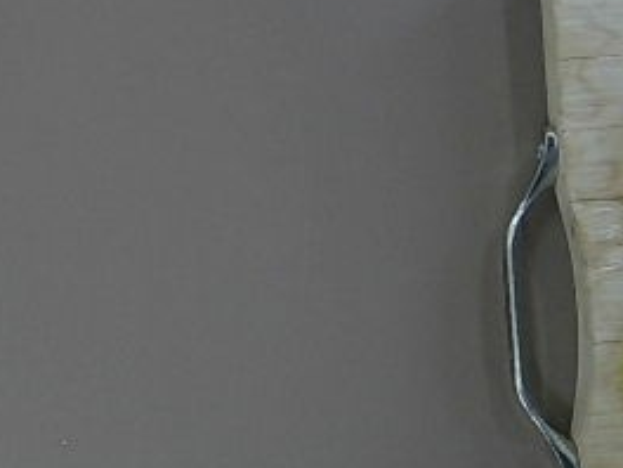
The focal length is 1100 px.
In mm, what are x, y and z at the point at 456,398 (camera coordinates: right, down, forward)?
(47, 53, 357)

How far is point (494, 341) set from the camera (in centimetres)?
35.7

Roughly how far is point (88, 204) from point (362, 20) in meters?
0.11

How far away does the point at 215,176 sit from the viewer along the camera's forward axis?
357mm

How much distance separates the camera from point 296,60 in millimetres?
358

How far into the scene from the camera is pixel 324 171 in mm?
357

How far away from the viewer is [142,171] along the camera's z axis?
1.170 ft

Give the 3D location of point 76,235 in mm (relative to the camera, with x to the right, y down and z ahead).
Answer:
(-77, 0, 356)

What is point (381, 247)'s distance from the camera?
1.172ft

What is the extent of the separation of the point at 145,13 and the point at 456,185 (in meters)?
0.12

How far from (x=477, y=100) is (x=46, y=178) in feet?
0.47

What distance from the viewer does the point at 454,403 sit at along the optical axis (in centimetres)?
35.7

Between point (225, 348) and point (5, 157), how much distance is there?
0.314ft

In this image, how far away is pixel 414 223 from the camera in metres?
0.36

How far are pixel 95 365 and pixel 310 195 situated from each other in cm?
8.9

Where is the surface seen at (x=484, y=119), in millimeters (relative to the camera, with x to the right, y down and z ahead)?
(56, -37, 358)

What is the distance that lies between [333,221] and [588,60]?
9.3 centimetres

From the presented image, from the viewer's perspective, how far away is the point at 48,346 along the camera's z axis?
1.166 ft
